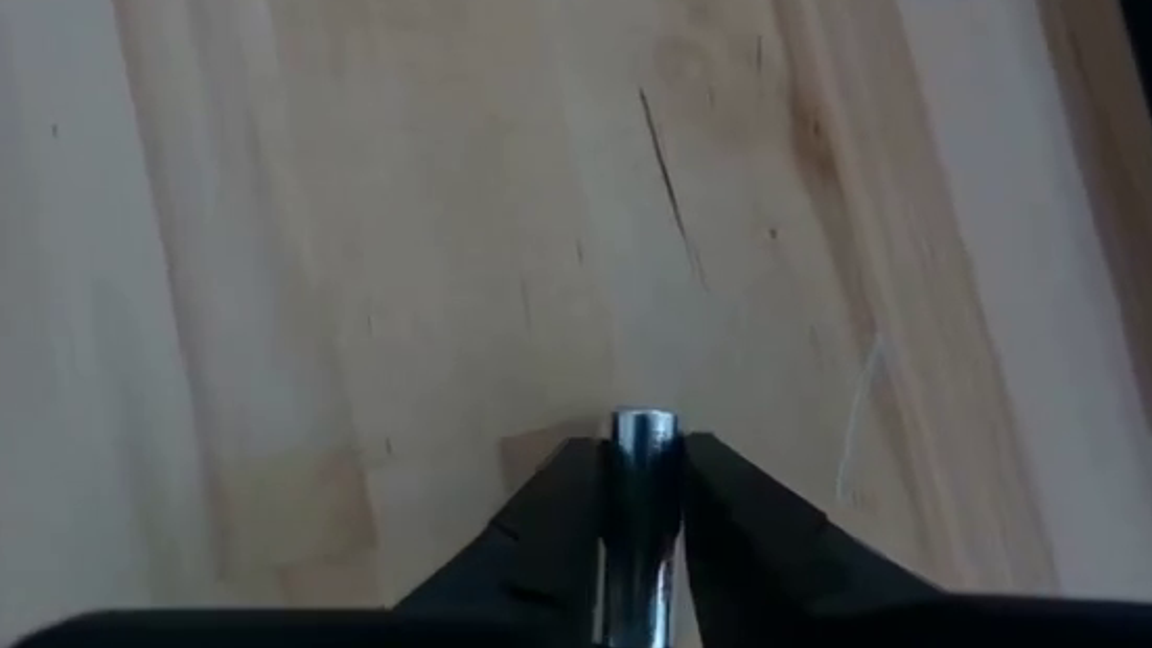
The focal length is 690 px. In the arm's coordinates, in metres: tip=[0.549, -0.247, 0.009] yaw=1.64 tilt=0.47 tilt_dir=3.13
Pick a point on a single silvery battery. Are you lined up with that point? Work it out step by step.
Single silvery battery: at (640, 517)
Spot straight below the gripper: (622, 465)
Offset right in the image: about 0.001 m
Offset up in the image: about -0.006 m
Image right, in the arm's axes = (cos(yaw), sin(yaw)) = (cos(1.64), sin(1.64)) = (-0.069, 0.998)
Image up, in the arm's axes = (-sin(yaw), cos(yaw)) = (-0.998, -0.069)
Move = offset right * image right + offset up * image up = 0.001 * (-0.069, 0.998) + (-0.006) * (-0.998, -0.069) = (0.006, 0.001) m
Target = tip + move = (0.549, -0.247) + (0.006, 0.001) = (0.555, -0.246) m
Distance to move = sqrt(0.006^2 + 0.001^2) = 0.006 m
Lined up (within 0.02 m)? 0.006 < 0.02, so yes
